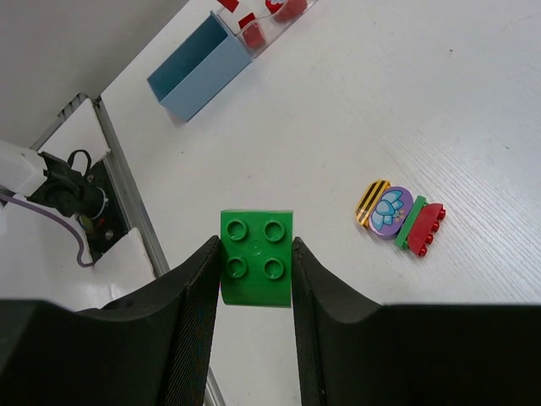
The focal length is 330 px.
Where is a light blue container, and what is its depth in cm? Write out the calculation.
Pixel: (211, 57)
Edge pixels: (161, 103), (233, 34)
Span in pixels = sqrt((233 - 161)^2 + (103 - 34)^2) = 100 px
True span: about 16.5 cm
Depth = focal length * true span / span in pixels = 330 * 16.5 / 100 = 54.5 cm
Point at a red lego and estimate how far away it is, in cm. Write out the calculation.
Pixel: (433, 213)
Edge pixels: (413, 251), (437, 204)
Span in pixels = sqrt((437 - 413)^2 + (251 - 204)^2) = 53 px
True span: about 6.0 cm
Depth = focal length * true span / span in pixels = 330 * 6.0 / 53 = 37.4 cm
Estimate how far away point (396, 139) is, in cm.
44.0
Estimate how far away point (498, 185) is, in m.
0.375
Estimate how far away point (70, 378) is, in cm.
4.3
